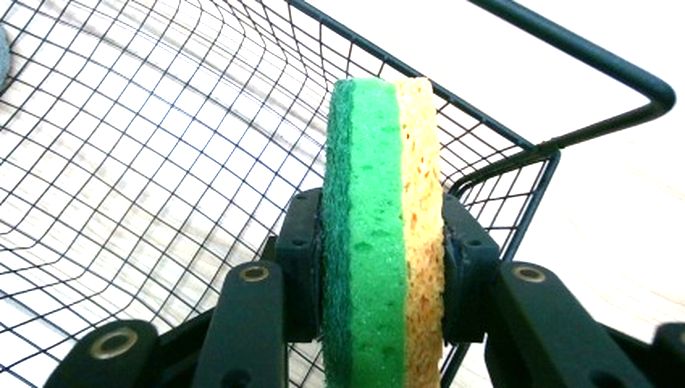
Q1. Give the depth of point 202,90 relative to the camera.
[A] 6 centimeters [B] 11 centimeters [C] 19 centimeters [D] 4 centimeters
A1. [C] 19 centimeters

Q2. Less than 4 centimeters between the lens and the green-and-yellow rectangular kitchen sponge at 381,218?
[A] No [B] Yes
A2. [A] No

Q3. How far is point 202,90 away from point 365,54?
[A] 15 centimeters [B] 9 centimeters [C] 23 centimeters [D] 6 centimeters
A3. [B] 9 centimeters

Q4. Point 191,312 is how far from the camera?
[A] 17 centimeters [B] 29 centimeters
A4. [A] 17 centimeters

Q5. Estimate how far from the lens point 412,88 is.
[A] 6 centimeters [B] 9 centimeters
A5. [B] 9 centimeters

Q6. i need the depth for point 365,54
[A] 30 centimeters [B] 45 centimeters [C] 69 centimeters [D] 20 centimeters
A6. [D] 20 centimeters

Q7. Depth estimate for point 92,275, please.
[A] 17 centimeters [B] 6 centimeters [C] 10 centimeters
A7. [A] 17 centimeters

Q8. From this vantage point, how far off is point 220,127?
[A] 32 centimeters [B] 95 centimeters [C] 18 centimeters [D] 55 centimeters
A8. [C] 18 centimeters

